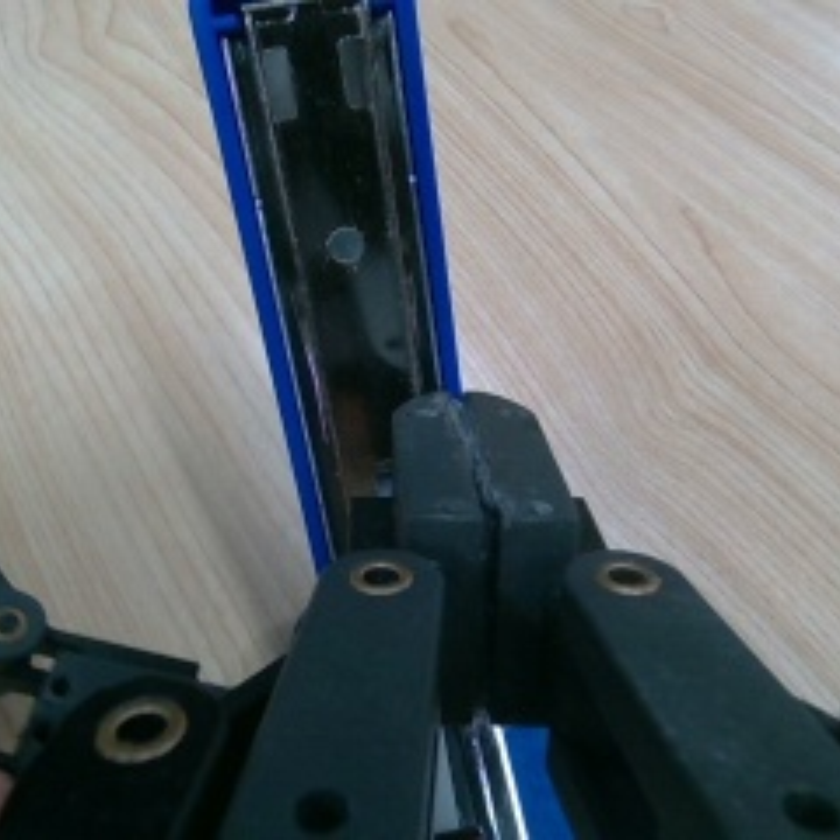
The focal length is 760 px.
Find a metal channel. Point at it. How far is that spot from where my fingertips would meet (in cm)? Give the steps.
Where the fingertips would meet: pixel (457, 463), depth ≈ 11.2 cm
Metal channel: pixel (313, 54), depth ≈ 9.0 cm
Ahead = object depth - fingertip depth = 9.0 - 11.2 = -2.2 cm
Right of the fingertips ≈ -1.9 cm
Down from the fingertips ≈ -5.0 cm
Straight-line distance = √(ahead² + right² + down²) = √((-2.2)² + (-1.9)² + (-5.0)²) = 5.8 cm
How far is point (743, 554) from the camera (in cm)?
16.6
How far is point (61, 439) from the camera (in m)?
0.191
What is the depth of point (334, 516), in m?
0.117
